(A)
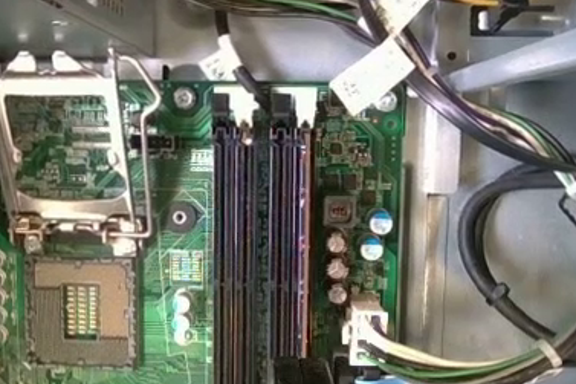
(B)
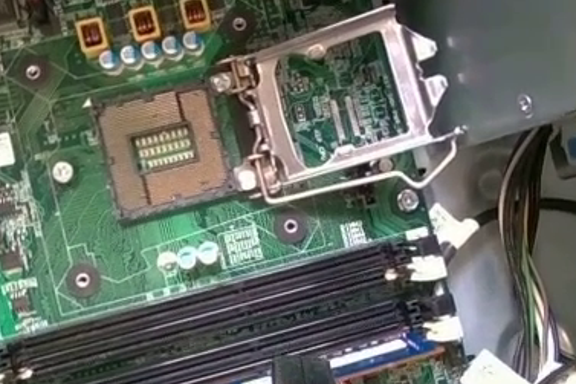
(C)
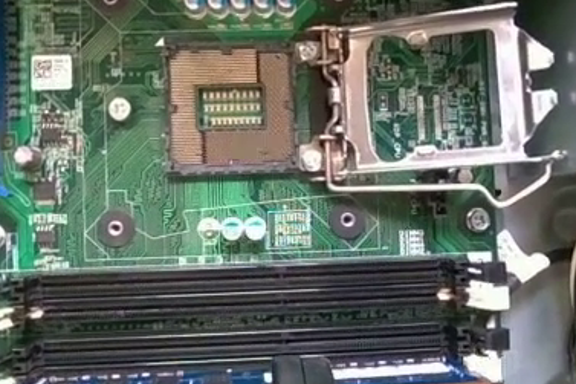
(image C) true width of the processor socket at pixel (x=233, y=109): 40mm
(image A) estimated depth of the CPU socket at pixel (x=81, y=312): 229mm
